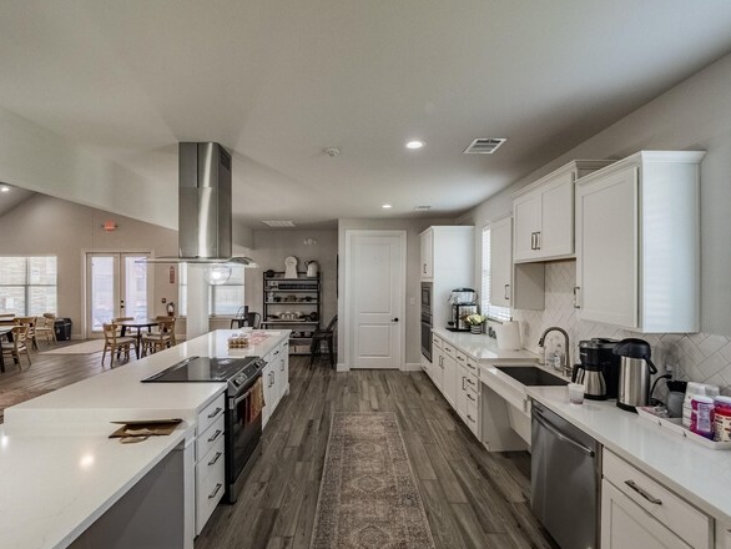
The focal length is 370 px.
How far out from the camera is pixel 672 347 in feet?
6.54

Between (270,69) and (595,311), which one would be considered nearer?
(270,69)

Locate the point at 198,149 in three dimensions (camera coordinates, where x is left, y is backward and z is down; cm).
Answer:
(131, -291, -98)

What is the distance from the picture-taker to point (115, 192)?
11.5ft

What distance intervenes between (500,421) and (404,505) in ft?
4.29

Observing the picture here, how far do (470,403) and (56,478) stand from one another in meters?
3.22

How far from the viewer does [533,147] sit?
2925mm

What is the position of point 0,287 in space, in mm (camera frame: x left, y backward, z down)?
(9263, -9488, 339)

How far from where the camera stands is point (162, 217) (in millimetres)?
4388

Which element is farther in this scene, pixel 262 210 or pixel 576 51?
pixel 262 210

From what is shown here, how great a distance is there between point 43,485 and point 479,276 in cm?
484

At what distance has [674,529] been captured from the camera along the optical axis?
1.31 m

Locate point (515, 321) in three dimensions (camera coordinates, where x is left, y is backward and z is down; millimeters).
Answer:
(-1599, -3894, 500)

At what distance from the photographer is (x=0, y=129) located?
91.1 inches

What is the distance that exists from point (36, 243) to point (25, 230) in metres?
0.47

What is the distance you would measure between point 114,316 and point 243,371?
8.49 metres

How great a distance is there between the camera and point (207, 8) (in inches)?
56.3

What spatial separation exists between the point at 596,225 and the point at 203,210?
2893 millimetres

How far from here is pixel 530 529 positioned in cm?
234

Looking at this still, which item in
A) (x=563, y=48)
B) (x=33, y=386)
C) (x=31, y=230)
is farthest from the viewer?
(x=31, y=230)

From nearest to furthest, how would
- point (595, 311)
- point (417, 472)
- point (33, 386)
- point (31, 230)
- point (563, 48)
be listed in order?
1. point (563, 48)
2. point (595, 311)
3. point (417, 472)
4. point (33, 386)
5. point (31, 230)

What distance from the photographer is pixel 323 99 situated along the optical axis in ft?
7.07

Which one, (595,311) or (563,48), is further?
(595,311)
